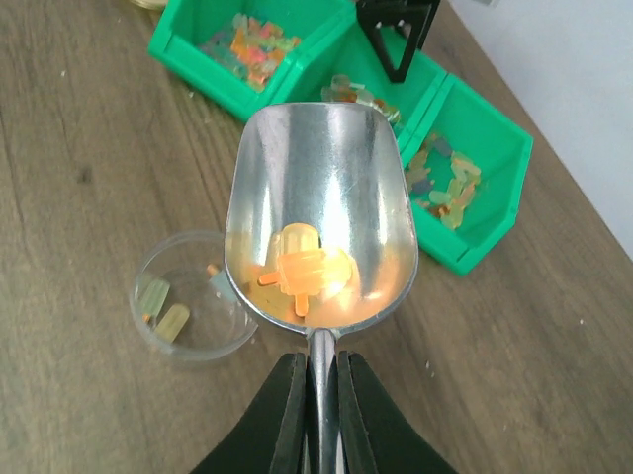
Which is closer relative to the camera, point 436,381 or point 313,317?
point 313,317

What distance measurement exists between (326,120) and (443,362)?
0.284m

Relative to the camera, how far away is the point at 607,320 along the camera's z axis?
456mm

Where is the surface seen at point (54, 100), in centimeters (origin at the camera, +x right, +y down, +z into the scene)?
(-22.2, -11.7, 32.6)

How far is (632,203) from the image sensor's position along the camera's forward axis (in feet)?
1.756

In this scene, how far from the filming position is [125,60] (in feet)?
1.216

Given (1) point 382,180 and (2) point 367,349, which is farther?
(2) point 367,349

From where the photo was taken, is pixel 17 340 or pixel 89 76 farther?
pixel 89 76

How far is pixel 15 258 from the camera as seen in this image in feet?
0.868

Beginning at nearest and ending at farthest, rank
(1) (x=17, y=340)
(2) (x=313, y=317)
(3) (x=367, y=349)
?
(2) (x=313, y=317) < (1) (x=17, y=340) < (3) (x=367, y=349)

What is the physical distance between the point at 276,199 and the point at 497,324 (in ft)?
1.138

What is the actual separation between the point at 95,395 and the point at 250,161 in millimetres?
211

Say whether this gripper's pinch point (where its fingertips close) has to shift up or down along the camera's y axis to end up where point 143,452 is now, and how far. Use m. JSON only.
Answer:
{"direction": "down", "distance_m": 0.103}

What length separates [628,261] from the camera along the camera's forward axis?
0.525m

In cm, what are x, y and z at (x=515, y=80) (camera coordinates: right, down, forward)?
(33.3, -25.9, 63.2)

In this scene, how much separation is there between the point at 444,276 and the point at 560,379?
158 millimetres

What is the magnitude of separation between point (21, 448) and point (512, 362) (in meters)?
0.398

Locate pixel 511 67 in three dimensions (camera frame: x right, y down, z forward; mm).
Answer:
(326, -280, 632)

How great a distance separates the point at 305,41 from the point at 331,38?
3.1cm

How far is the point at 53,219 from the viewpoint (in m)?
0.285

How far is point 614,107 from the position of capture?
1.720 feet

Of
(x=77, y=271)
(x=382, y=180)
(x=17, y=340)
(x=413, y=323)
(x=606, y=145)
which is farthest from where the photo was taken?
(x=606, y=145)

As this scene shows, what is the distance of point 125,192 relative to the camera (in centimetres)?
31.4

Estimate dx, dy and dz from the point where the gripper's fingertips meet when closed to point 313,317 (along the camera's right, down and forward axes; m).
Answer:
(-0.002, -0.012, 0.011)

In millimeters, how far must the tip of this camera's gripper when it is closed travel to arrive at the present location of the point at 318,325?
14

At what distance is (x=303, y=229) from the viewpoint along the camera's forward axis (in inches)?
4.81

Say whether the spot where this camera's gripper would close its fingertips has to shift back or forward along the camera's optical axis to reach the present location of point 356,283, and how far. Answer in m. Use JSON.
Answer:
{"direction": "forward", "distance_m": 0.018}
